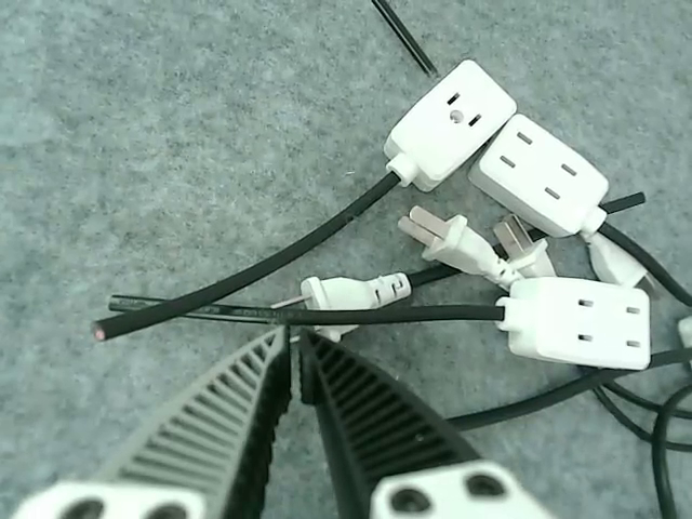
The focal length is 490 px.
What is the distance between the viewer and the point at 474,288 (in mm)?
200

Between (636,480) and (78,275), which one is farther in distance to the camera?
(636,480)

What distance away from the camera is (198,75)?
0.193m

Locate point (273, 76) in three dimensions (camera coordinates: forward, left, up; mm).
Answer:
(202, 29, 76)

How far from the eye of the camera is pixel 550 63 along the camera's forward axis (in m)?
0.252

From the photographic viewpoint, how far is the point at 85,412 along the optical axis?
14.9 cm

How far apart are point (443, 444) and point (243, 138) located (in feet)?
0.472

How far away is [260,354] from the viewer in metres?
0.112

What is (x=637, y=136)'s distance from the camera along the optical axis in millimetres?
255

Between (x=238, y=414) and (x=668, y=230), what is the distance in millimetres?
239

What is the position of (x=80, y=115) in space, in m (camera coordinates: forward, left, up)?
(0.175, 0.094, 0.051)

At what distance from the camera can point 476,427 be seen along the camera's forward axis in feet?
0.596

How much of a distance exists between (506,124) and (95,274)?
0.537 ft

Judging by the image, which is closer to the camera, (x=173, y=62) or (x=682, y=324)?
(x=173, y=62)

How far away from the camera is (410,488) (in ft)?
0.238

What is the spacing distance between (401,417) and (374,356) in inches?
3.50

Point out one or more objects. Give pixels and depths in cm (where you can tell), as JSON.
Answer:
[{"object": "double outlet block", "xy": [574, 319], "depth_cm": 16.9}, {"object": "single-socket outlet", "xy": [450, 107], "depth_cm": 19.4}, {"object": "black cord", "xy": [433, 315]}, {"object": "grey counter", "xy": [163, 130], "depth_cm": 18.2}, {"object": "small white two-prong plug", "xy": [355, 292], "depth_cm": 17.3}]
